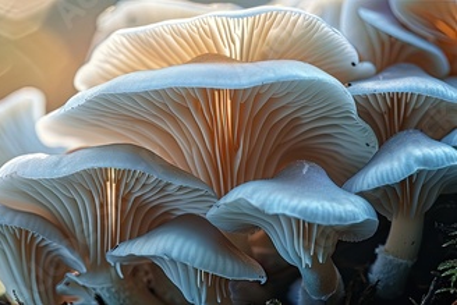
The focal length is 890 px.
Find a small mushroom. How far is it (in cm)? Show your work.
Pixel: (226, 43)
Edge pixels: (92, 52), (346, 41)
Size in pixels = sqrt((346 - 92)^2 + (52 - 41)^2) = 254 px
Real size ≈ 6.3 cm
Depth = focal length * real size / size in pixels = 890 * 6.3 / 254 = 22.1 cm
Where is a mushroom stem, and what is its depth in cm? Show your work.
Pixel: (397, 256)
Edge pixels: (381, 297), (411, 217)
Size in pixels = sqrt((411 - 381)^2 + (297 - 217)^2) = 85 px
Real size ≈ 2.2 cm
Depth = focal length * real size / size in pixels = 890 * 2.2 / 85 = 23.0 cm
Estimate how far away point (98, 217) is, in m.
0.223
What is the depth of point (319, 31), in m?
0.216
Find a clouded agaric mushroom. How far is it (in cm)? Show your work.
Pixel: (222, 119)
Edge pixels: (41, 119), (372, 133)
Size in pixels = sqrt((372 - 41)^2 + (133 - 119)^2) = 331 px
Real size ≈ 8.1 cm
Depth = focal length * real size / size in pixels = 890 * 8.1 / 331 = 21.8 cm
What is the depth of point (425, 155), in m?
0.195
